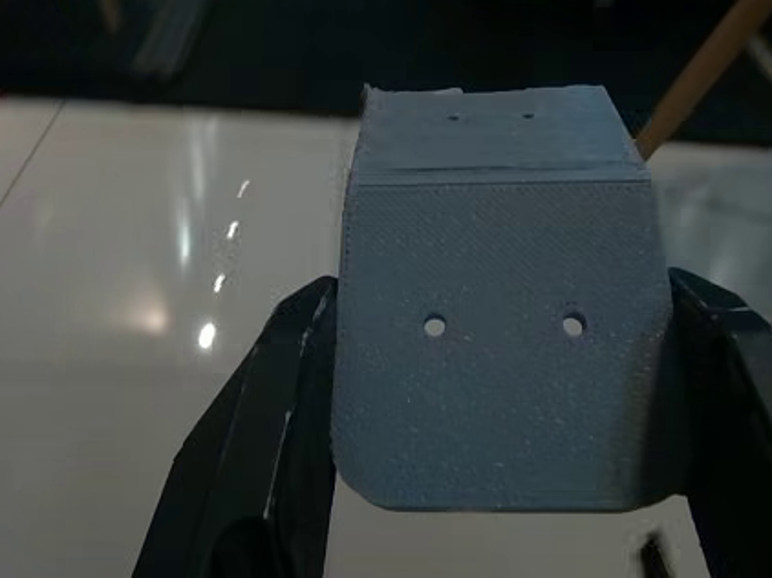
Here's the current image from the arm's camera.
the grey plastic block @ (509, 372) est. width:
4.3 centimetres.
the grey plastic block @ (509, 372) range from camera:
9.4 centimetres.
